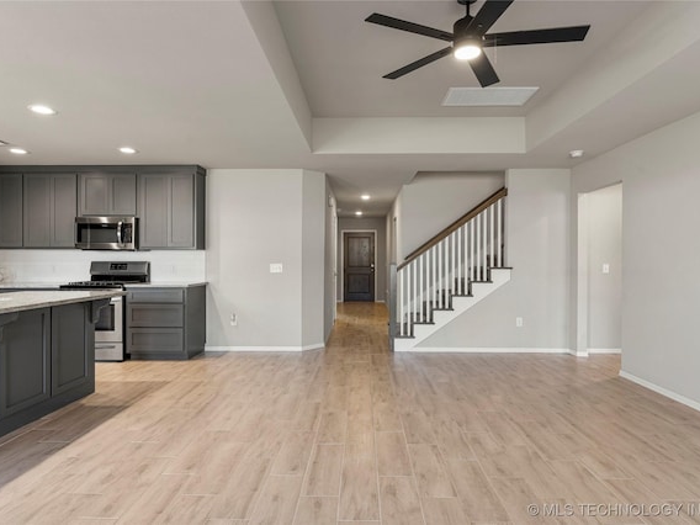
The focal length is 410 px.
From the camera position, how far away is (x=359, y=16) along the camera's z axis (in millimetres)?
2708

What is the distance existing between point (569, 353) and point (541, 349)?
348 millimetres

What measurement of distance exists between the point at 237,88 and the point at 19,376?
2585mm

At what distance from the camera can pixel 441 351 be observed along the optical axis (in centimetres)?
549

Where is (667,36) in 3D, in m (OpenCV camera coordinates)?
(1.95, -1.39, 2.47)

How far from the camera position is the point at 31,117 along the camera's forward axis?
355 centimetres

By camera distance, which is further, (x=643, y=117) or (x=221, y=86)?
(x=643, y=117)

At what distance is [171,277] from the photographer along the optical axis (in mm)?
5631

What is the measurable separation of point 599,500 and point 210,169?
211 inches

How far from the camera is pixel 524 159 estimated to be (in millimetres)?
4963

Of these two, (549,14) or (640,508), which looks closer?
(640,508)

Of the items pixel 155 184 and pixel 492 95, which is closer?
pixel 492 95

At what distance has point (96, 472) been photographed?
237 cm

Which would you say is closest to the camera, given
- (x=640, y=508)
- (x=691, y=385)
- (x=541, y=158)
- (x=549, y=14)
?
(x=640, y=508)

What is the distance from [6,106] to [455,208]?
18.5 feet

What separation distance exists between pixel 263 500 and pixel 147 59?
2.58 m

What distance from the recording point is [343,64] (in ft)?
11.2

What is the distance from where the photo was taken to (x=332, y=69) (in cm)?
350

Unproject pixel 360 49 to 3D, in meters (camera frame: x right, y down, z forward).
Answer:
(0.08, -1.64, 3.16)

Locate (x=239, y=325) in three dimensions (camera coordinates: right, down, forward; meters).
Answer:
(-1.50, 0.86, 5.60)

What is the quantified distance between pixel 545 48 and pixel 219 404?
387 cm

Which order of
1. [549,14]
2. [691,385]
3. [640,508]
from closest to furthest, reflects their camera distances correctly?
[640,508]
[549,14]
[691,385]

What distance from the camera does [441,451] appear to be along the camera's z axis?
259 cm
